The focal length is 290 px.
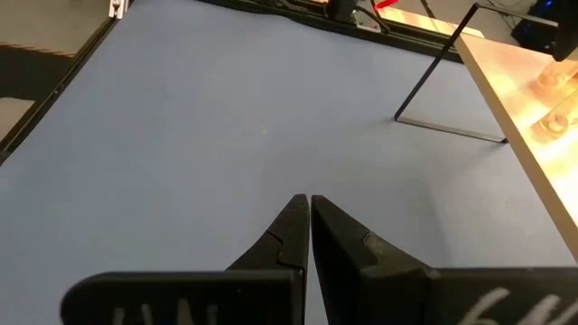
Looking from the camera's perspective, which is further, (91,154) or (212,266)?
(91,154)

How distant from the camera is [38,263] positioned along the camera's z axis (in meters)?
0.241

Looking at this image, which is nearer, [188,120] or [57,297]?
[57,297]

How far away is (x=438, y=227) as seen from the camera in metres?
0.348

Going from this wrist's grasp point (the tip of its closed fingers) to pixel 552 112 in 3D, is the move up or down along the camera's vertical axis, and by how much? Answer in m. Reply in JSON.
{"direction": "up", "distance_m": 0.060}

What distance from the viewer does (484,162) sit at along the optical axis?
1.434ft

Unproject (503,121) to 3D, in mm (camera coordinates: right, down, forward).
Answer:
(193, -36, 260)

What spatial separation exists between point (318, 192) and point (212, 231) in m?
0.125

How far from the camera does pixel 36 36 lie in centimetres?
39.6

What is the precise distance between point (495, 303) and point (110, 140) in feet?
1.197

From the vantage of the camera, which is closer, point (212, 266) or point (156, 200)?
point (212, 266)

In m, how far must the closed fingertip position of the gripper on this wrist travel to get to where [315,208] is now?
0.017

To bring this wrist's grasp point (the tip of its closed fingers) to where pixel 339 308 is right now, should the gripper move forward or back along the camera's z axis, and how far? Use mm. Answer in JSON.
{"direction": "back", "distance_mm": 36}

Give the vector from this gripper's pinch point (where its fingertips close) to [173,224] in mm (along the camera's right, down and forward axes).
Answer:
(-120, 41, 175)

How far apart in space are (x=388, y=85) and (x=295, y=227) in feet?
1.584

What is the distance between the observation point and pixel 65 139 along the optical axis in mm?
312

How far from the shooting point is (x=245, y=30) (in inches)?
20.14

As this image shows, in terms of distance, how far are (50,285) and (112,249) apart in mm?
48

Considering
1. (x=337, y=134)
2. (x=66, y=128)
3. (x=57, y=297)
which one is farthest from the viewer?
(x=337, y=134)

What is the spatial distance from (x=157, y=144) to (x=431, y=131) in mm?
389

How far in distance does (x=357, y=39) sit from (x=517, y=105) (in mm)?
370

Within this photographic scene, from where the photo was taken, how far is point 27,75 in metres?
0.350

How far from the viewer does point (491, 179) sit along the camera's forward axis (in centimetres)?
41.9

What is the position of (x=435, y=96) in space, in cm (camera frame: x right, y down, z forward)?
(26.1, -11.6, 51.6)

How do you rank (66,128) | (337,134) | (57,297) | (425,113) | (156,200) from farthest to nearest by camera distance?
(425,113) > (337,134) > (66,128) > (156,200) > (57,297)

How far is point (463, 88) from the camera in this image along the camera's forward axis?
1.809 feet

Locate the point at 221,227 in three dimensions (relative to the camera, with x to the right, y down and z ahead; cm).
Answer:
(-6.5, 6.4, 29.3)
